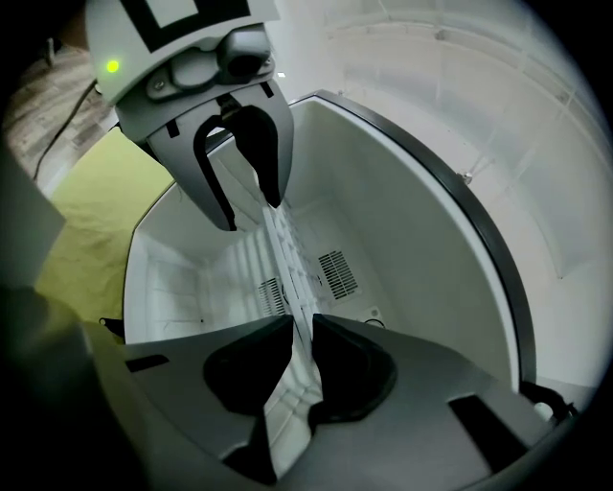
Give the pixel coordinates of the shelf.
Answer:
(287,279)

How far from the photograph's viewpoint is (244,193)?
0.249 metres

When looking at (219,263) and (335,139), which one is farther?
(219,263)

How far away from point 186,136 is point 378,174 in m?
0.149

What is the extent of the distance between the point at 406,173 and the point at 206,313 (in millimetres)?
437

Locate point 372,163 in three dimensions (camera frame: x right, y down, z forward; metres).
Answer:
(0.062, -0.074, 0.117)

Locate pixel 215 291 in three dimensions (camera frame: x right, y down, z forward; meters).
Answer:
(-0.228, 0.120, 0.324)

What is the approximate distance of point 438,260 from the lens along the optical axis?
83 millimetres

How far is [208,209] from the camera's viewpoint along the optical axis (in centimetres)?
9.9

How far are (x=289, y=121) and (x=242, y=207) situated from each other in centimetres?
21.2

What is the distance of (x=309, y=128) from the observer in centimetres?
18.2

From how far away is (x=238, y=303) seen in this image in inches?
11.78

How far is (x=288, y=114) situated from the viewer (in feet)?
0.312

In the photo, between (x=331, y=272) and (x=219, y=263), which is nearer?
(x=331, y=272)

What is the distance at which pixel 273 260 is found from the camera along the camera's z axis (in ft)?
1.025

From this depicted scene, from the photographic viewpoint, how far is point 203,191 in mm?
88

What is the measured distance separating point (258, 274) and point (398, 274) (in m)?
0.270

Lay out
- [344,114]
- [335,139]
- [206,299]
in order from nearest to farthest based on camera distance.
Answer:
[344,114], [335,139], [206,299]
